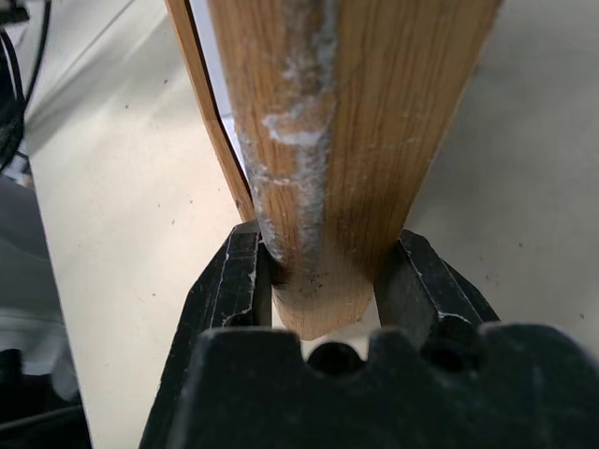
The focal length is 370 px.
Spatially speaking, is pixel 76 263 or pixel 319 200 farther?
pixel 76 263

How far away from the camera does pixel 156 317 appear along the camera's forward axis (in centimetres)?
16.2

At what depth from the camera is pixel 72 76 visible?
0.293 m

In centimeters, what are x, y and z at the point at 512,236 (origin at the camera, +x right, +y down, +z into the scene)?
(6.6, 0.4, 11.0)

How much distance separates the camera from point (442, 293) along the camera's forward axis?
0.070 m

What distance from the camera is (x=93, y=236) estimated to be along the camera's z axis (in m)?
0.208

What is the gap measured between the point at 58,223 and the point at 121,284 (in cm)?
8.4

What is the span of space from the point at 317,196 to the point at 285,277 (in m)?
0.026

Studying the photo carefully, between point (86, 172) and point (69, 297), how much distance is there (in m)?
0.083

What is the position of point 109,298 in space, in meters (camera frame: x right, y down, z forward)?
(-0.092, 0.037, 0.182)

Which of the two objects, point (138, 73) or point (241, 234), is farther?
point (138, 73)

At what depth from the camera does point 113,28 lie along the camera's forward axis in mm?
288

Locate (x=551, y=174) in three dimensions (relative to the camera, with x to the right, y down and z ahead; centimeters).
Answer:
(7.9, -1.5, 11.2)

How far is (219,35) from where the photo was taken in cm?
5.0

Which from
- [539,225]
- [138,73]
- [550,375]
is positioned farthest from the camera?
[138,73]

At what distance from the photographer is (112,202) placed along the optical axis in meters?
0.210

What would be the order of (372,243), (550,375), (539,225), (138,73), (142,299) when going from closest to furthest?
(550,375)
(372,243)
(539,225)
(142,299)
(138,73)

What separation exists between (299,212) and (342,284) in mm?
33

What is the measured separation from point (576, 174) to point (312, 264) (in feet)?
0.297

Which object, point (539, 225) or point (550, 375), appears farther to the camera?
point (539, 225)

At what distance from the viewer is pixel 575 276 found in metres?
0.100

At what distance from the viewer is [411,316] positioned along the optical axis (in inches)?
3.08

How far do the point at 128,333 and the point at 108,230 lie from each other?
6.5cm
